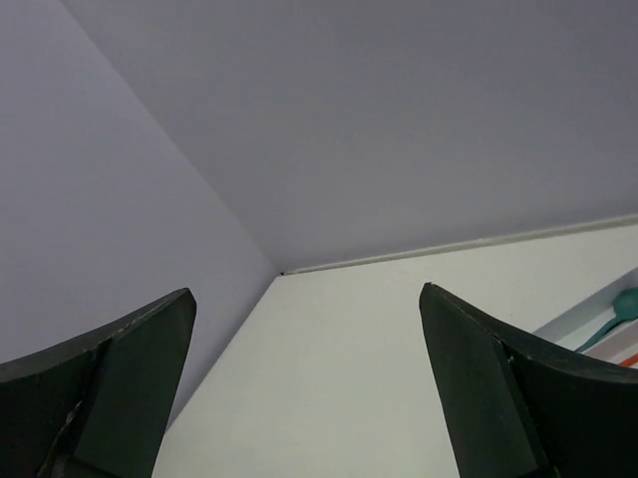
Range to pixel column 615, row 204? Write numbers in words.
Sixty-five centimetres.
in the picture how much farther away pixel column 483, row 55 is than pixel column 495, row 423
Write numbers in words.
Fifty-one centimetres.
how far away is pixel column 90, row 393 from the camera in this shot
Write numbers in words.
Eight centimetres.
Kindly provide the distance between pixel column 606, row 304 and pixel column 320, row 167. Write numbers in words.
Fifty-nine centimetres.
